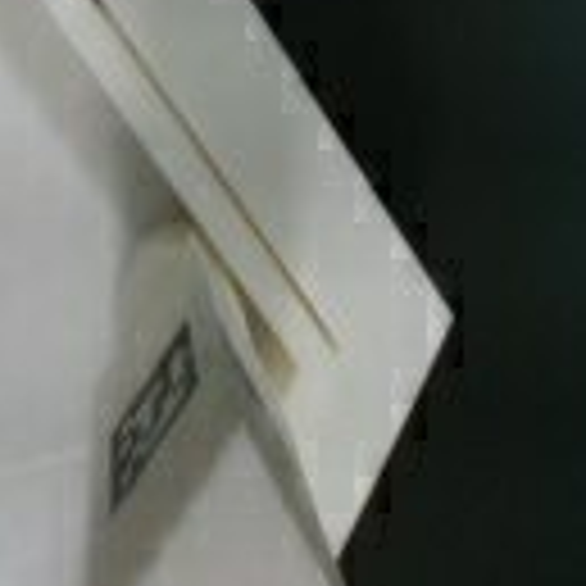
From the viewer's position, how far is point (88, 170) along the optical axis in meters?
0.174

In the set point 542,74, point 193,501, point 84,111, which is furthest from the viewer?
point 542,74

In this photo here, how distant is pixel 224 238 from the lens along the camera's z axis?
0.521 feet

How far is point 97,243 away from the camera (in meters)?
0.177

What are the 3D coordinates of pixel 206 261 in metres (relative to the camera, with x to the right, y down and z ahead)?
(-0.019, -0.004, 0.157)

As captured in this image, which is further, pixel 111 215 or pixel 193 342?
pixel 111 215

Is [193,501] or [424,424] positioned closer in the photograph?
[193,501]

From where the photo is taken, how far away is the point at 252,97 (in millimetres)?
155

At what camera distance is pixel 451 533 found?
0.711 feet

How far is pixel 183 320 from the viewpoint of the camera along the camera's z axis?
136 millimetres

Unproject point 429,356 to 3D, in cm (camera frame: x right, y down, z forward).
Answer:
(3.2, 0.8, 17.4)

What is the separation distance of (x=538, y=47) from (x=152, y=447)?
131 millimetres

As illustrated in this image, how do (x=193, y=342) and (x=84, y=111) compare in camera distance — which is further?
(x=84, y=111)

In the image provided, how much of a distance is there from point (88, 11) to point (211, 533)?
0.076 metres

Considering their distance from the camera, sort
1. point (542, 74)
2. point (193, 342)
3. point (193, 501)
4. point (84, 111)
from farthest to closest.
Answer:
point (542, 74), point (84, 111), point (193, 342), point (193, 501)

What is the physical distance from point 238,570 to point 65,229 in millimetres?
96

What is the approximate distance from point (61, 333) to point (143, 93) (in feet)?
0.163

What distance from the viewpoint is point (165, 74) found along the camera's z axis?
150mm

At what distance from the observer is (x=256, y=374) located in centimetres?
14.3

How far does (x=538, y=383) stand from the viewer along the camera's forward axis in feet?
0.706

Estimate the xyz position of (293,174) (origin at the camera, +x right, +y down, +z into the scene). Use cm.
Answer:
(0.0, -1.5, 16.0)

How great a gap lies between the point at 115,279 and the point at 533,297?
4.58 inches

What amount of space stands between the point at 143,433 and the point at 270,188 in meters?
0.050
